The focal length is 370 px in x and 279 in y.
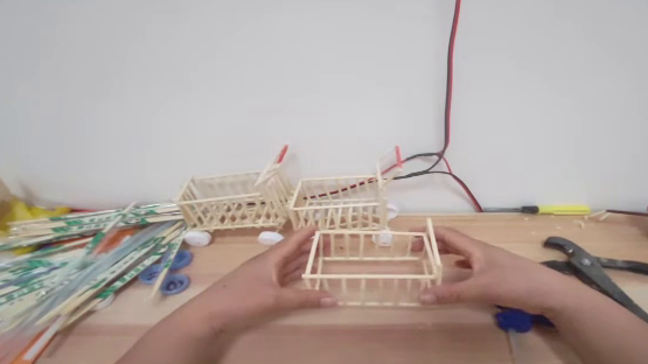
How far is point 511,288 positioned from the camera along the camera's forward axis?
292mm

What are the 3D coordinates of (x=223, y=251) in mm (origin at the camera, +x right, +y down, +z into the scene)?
(-131, 122, 507)

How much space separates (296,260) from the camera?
0.401 metres

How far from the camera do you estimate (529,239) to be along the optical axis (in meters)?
0.471

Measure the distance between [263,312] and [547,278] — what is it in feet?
0.787

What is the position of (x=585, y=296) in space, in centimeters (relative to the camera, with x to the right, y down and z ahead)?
(20.8, 12.0, 27.6)

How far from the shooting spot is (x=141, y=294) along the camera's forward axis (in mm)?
437

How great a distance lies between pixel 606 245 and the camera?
0.447 metres

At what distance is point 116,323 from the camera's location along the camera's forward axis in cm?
40.7

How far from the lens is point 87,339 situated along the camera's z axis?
0.390m

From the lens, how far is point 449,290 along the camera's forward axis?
31.1cm

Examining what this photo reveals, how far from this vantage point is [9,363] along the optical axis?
35.9cm

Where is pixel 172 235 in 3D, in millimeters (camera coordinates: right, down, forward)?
(-195, 93, 505)

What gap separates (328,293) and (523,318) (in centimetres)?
19.4
